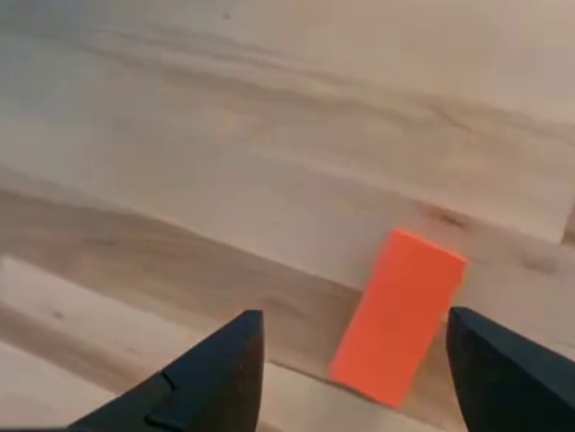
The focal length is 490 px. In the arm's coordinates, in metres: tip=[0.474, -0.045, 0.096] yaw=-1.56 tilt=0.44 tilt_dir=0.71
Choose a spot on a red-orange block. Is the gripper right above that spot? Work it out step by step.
Red-orange block: at (419, 271)
Spot straight below the gripper: (398, 292)
Error right in the picture: about 0.007 m
Error up in the picture: about 0.008 m
Picture right, in the arm's axes = (cos(yaw), sin(yaw)) = (cos(-1.56), sin(-1.56)) = (0.011, -1.000)
Picture up, in the arm's axes = (-sin(yaw), cos(yaw)) = (1.000, 0.011)
Move = error right * picture right + error up * picture up = 0.007 * (0.011, -1.000) + 0.008 * (1.000, 0.011) = (0.008, -0.007) m
New position = tip + move = (0.474, -0.045) + (0.008, -0.007) = (0.482, -0.052) m
Distance to move = sqrt(0.008^2 + (-0.007)^2) = 0.011 m
Lined up (within 0.02 m)? 0.011 < 0.02, so yes
